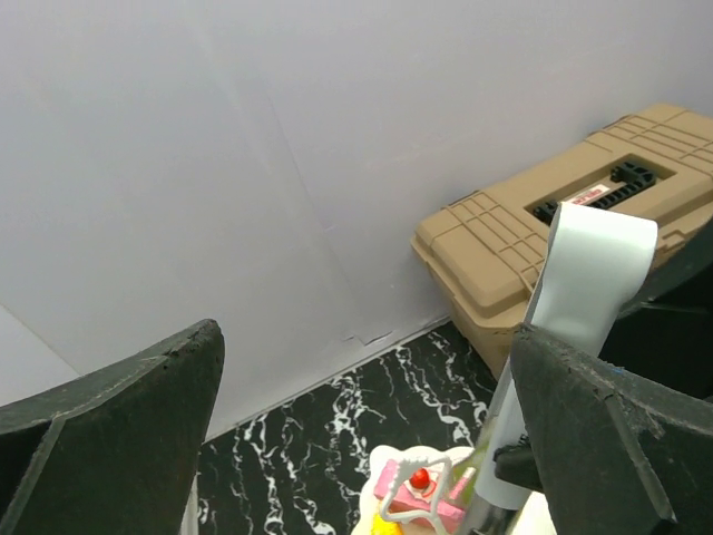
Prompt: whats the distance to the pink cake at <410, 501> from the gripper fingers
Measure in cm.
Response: 21.3

